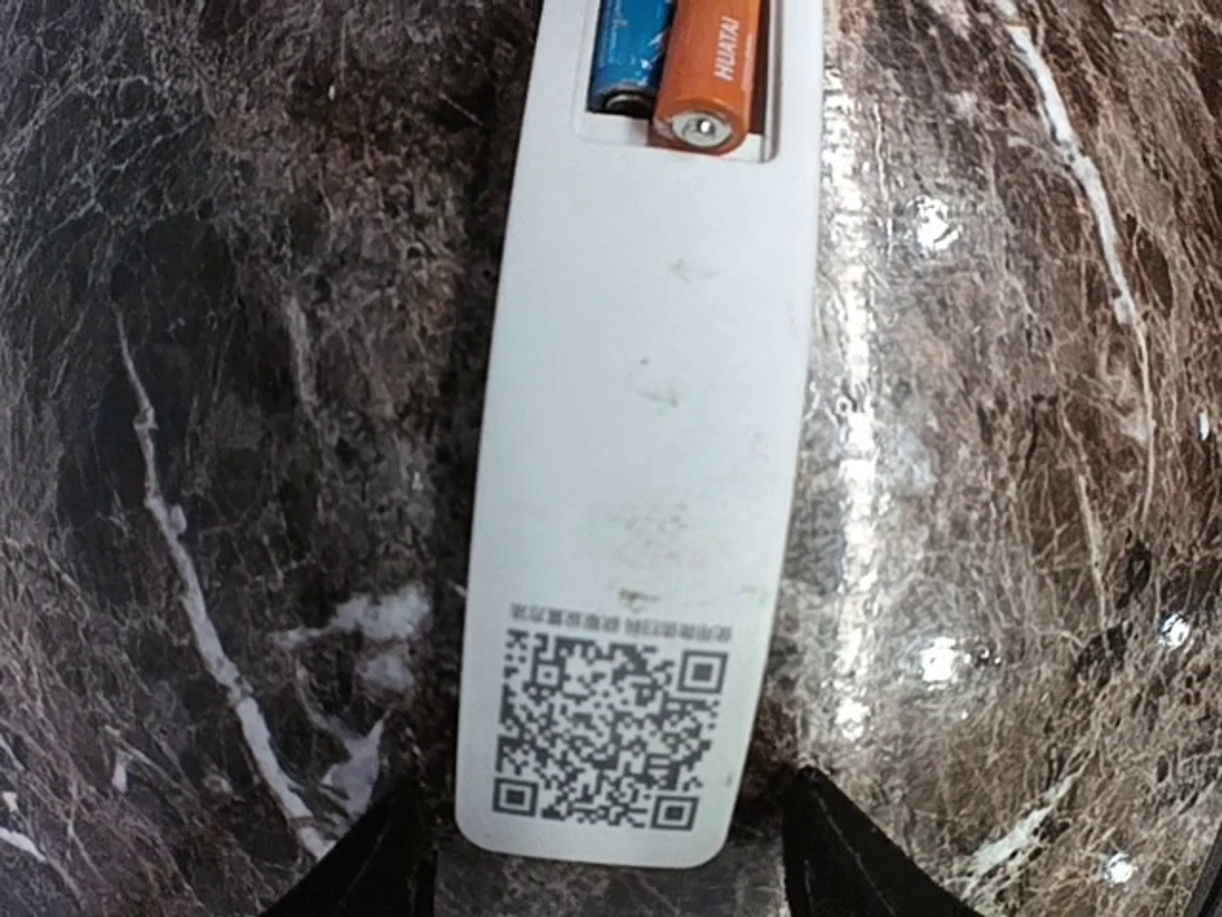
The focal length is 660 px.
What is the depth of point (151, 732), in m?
0.095
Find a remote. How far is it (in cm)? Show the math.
Location: (638, 478)
Opposite edges: (483, 409), (796, 442)
Span in pixels = sqrt((796 - 483)**2 + (442 - 409)**2) = 315 px
Physical span ~ 3.4 cm
Distance from the camera = focal length * physical span / span in pixels = 660 * 3.4 / 315 = 7.1 cm
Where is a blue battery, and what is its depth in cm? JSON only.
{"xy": [627, 48], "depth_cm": 6.6}
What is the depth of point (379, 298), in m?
0.089
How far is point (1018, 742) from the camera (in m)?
0.094
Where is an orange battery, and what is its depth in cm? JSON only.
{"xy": [711, 67], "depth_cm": 6.2}
